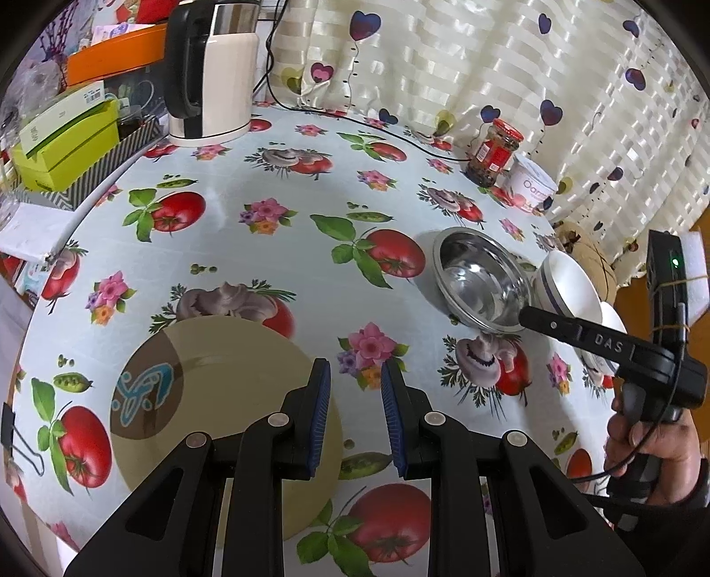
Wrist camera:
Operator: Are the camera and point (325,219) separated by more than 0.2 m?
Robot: Yes
